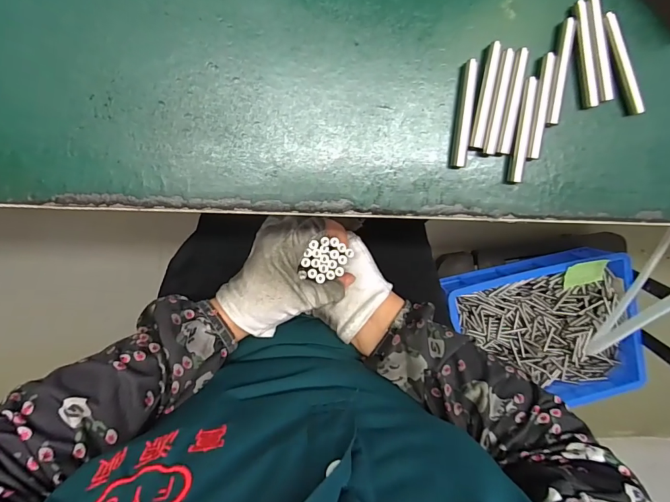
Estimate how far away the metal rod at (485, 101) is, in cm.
20.2
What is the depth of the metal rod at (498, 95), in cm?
20.3
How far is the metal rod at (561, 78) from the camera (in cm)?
20.5
